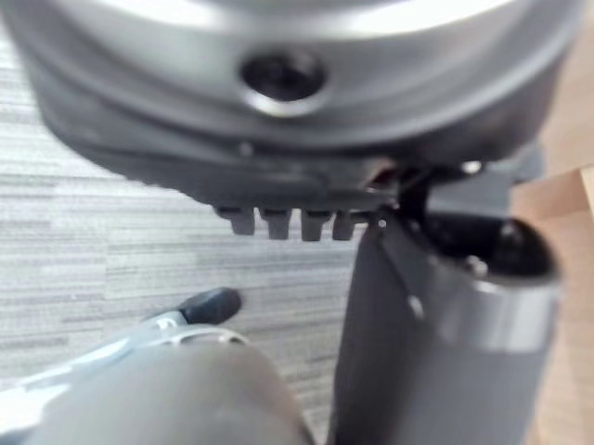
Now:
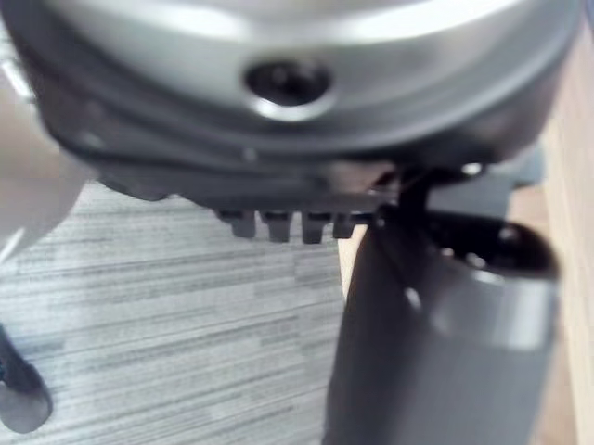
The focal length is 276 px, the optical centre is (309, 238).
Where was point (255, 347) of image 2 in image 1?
out of view
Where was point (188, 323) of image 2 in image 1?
out of view
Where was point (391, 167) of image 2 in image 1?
on the gripper
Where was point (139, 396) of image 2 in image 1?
out of view
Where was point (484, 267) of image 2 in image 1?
on the gripper
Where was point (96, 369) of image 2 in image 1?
out of view
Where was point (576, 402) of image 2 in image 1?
out of view
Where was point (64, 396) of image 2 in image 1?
out of view
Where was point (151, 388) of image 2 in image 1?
out of view
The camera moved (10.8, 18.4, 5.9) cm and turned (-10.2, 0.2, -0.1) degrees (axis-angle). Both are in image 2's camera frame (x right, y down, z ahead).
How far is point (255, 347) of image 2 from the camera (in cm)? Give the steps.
Same point in image 1: out of view, so can't triangulate
Estimated depth: about 62.6 cm
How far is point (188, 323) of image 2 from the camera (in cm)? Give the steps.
Same point in image 1: out of view, so can't triangulate
Estimated depth: about 57.0 cm
